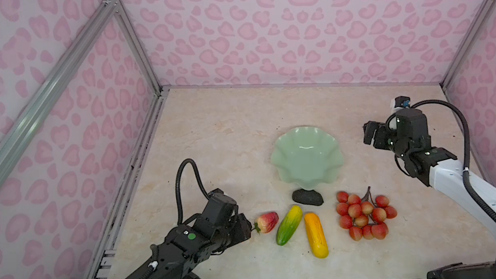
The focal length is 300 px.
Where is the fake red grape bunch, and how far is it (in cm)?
(366, 216), 86.8 cm
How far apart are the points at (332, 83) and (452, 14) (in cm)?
48.8
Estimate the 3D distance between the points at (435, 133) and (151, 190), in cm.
98.4
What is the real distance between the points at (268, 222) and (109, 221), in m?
0.505
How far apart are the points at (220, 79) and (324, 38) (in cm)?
45.7
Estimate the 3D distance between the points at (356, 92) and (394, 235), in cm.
56.1
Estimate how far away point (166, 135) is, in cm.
108.7
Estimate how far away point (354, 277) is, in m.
0.793
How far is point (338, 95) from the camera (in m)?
1.205
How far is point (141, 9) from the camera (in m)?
1.003
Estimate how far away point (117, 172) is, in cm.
100.7
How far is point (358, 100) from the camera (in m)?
1.191
